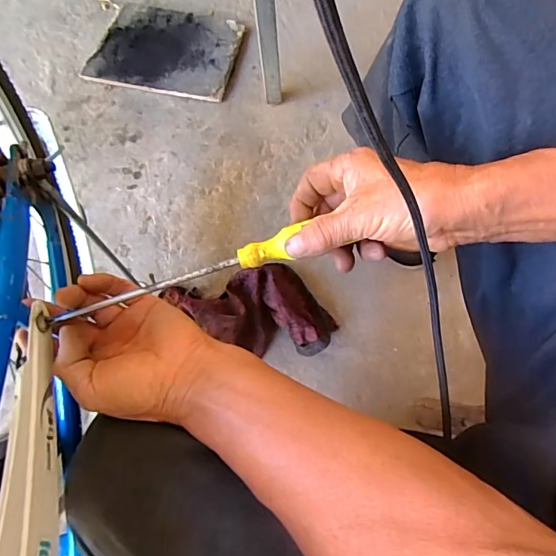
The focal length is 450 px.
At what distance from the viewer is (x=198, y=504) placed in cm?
30.0

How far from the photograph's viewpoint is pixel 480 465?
31.3 cm

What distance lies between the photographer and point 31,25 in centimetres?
97.7

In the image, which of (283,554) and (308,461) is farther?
(283,554)

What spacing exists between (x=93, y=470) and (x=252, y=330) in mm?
362

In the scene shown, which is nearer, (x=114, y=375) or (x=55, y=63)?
(x=114, y=375)

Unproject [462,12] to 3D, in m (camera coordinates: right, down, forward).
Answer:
(0.134, -0.193, 0.299)

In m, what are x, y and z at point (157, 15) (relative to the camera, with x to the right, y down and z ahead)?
(-0.247, -0.550, 0.928)

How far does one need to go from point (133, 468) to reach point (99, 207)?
0.61 meters

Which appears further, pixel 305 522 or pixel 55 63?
pixel 55 63

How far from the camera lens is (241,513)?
0.978 feet

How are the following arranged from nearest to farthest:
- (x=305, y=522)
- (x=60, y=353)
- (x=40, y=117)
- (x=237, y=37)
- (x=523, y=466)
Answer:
(x=305, y=522)
(x=523, y=466)
(x=60, y=353)
(x=40, y=117)
(x=237, y=37)

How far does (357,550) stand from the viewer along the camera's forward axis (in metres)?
0.22

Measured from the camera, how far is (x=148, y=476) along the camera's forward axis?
0.31m

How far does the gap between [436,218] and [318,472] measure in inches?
6.36

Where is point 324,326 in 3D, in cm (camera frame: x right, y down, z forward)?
(7.5, 7.3, 69.9)

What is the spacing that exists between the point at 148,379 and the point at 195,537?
0.10 m

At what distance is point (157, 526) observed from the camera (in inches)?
11.73

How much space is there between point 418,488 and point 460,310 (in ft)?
1.78

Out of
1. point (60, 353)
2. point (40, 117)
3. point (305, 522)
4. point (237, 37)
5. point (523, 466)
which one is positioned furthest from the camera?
point (237, 37)

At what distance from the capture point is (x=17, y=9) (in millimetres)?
995

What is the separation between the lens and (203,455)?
315 millimetres

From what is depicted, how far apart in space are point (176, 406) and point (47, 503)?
9.0cm
